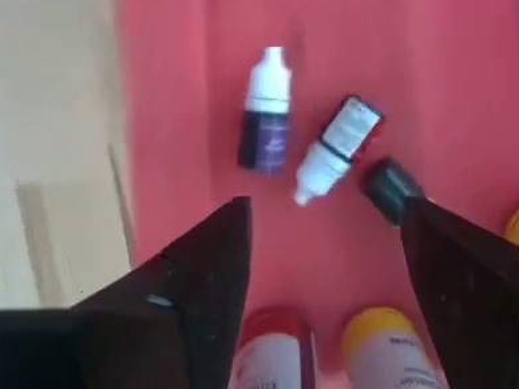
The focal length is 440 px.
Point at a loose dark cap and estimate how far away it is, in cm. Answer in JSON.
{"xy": [393, 187], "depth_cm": 18.1}
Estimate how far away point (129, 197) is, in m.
0.187
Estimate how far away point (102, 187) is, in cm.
18.6
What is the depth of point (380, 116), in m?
0.173
